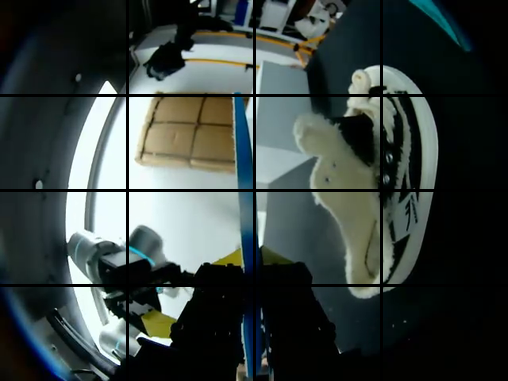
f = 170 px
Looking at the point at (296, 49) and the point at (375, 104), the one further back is the point at (296, 49).
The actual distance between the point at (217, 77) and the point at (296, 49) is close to 0.99 m.
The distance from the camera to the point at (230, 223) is 1.51 m.
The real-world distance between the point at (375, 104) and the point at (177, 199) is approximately 1.59 m.
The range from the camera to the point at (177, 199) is 1.45 m.
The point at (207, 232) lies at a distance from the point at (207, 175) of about 0.53 m.
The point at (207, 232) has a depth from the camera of 1.46 m.
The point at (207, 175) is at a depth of 1.53 m.
